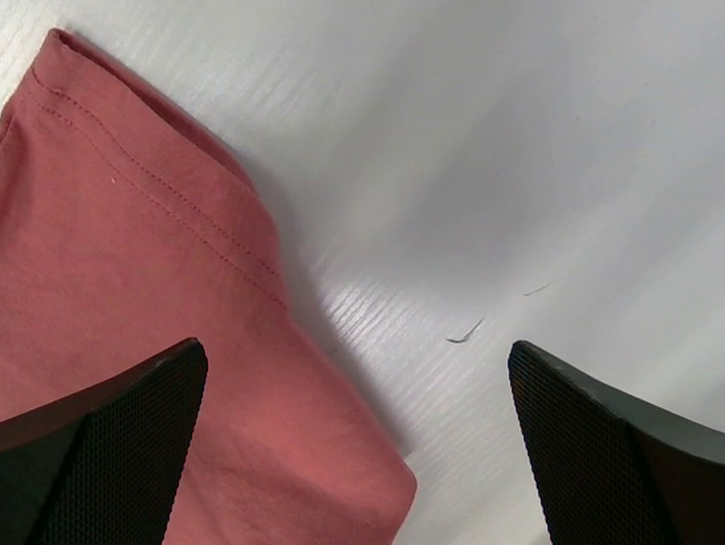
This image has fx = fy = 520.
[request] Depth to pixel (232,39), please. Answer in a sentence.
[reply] It's about 15.9 cm away.
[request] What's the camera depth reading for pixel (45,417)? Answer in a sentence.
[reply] That's 8.8 cm.
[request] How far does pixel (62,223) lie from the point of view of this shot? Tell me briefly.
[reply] 17.2 cm or so.
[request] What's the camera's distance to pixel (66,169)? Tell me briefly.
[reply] 16.6 cm or so.
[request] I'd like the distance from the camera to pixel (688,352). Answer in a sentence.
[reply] That's 20.6 cm.
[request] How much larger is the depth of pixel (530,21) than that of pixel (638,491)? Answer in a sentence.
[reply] It's 8.3 cm farther away.
